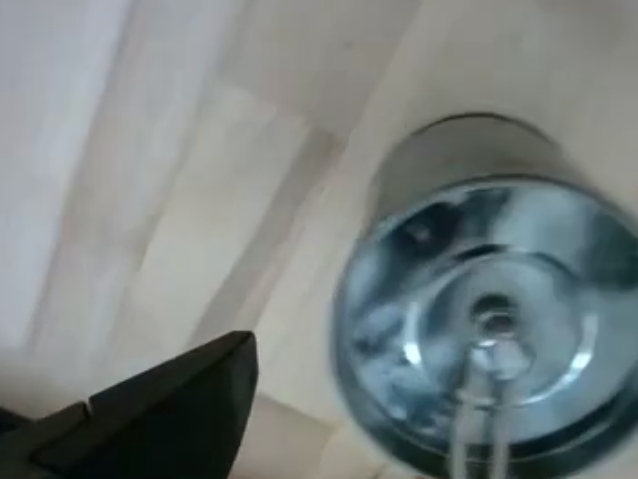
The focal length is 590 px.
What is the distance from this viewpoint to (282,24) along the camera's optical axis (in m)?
0.189

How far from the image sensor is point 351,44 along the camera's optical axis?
0.616ft

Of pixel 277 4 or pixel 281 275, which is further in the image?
pixel 281 275

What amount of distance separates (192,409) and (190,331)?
0.149 meters

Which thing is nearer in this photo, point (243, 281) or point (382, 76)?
point (382, 76)

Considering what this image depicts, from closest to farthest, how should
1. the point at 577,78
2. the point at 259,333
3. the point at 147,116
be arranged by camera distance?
the point at 577,78, the point at 147,116, the point at 259,333

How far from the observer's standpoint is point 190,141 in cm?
20.7

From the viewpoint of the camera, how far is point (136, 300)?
0.231m

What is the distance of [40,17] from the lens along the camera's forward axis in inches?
7.92

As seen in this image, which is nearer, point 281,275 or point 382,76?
point 382,76

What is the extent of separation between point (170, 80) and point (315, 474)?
0.538 ft

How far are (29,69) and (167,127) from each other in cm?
4.6

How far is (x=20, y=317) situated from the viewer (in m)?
0.241

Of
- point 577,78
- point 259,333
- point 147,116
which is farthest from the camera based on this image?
point 259,333

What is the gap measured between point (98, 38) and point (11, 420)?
0.156 meters

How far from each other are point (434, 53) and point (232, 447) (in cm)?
13.6

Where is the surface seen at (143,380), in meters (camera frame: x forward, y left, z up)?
(0.086, 0.024, -0.020)

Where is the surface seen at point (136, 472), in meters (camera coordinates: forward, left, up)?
(0.073, 0.021, -0.028)

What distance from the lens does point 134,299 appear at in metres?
0.230

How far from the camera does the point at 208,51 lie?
0.642 feet

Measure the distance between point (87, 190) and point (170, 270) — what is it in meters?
0.039

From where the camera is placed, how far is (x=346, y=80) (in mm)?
191

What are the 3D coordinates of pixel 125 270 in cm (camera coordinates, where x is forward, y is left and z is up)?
(22.7, 6.9, -1.1)
